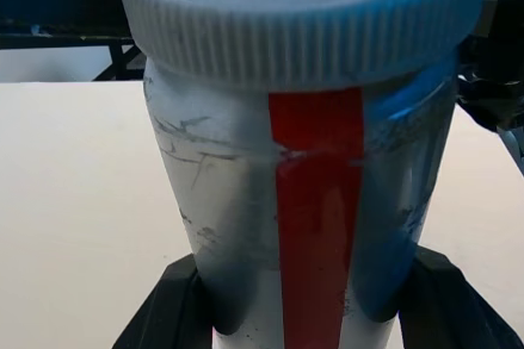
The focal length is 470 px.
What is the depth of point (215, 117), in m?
0.067
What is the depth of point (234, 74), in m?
0.061
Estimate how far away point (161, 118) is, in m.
0.074
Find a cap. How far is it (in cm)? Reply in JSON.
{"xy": [259, 23], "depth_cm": 5.6}
